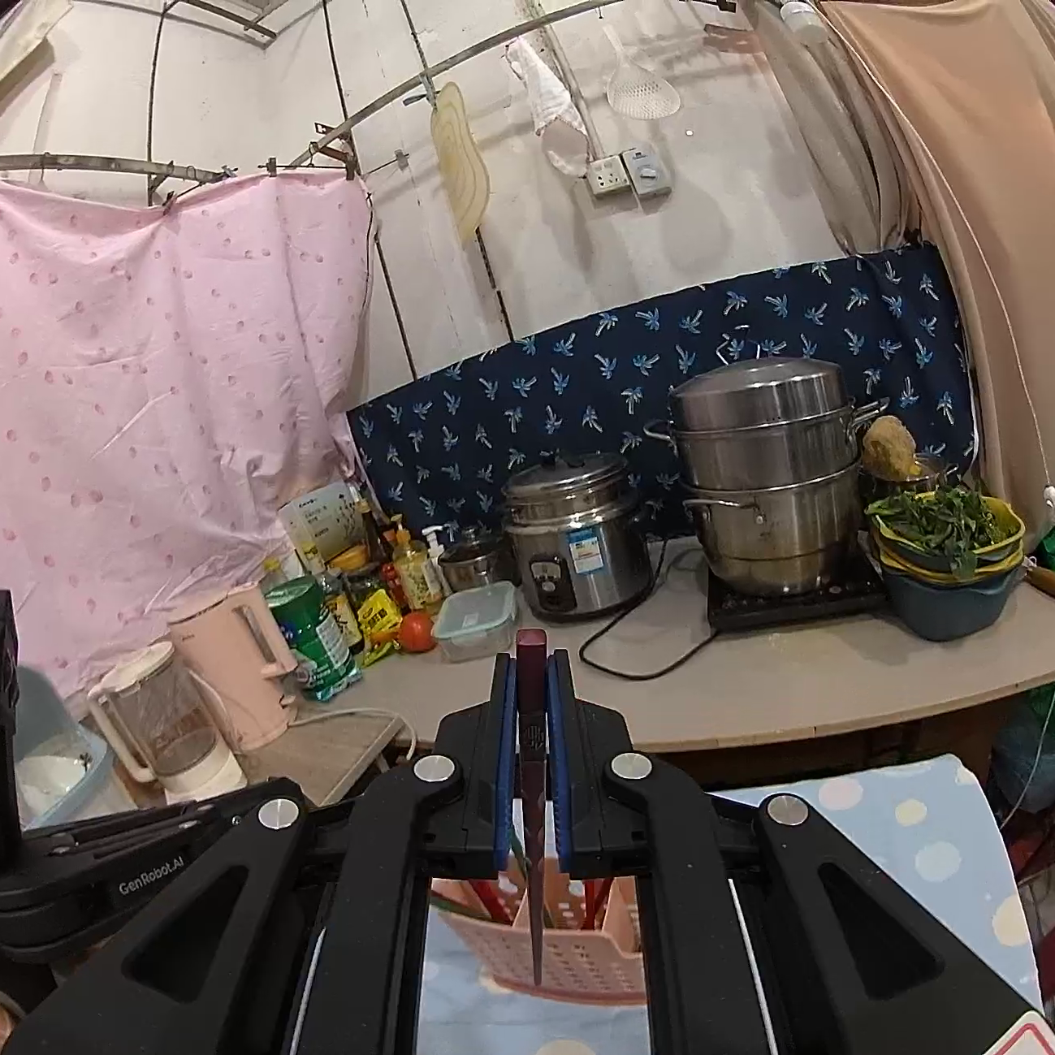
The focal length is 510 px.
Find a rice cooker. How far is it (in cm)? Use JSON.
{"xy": [572, 511], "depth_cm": 83.6}
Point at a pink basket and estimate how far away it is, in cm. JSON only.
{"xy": [586, 966], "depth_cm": 26.0}
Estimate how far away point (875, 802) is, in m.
0.37
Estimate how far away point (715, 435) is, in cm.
64.3
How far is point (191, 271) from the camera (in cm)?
79.3
